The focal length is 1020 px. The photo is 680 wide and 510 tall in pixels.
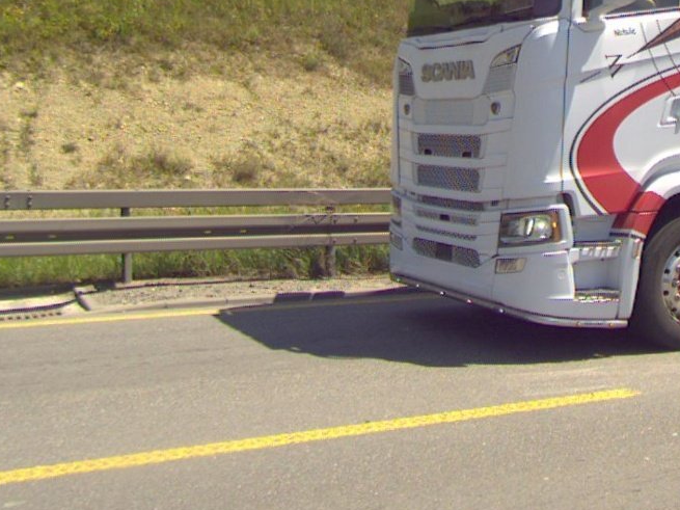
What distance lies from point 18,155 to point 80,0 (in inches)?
147

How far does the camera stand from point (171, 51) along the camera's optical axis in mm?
15958

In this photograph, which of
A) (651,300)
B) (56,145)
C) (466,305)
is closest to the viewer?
(651,300)

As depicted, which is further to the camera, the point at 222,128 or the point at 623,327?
the point at 222,128

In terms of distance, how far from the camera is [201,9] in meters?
17.0

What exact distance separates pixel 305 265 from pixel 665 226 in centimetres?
413

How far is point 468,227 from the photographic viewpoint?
855 cm

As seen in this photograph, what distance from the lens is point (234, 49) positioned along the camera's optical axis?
54.3 ft

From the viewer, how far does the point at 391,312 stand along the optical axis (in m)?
8.50

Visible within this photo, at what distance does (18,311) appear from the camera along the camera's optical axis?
348 inches

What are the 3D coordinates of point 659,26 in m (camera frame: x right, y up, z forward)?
(2.25, 1.54, 6.89)

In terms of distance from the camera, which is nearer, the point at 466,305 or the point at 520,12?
the point at 520,12

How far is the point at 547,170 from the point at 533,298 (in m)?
1.76

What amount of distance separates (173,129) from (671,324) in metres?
8.62

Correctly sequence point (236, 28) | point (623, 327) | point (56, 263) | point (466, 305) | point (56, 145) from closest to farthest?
point (623, 327) → point (466, 305) → point (56, 263) → point (56, 145) → point (236, 28)

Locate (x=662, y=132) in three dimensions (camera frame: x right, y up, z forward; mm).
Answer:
(2289, 820, 6998)

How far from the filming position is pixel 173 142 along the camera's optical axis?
47.1 ft

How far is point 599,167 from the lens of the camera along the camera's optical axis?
699cm

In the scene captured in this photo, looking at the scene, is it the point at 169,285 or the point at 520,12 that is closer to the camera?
the point at 520,12

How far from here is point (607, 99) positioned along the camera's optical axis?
689 cm

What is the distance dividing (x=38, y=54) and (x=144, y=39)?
1.65m

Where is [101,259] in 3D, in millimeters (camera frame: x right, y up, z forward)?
(-2166, -18, 9900)

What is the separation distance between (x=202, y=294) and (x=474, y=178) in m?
2.52
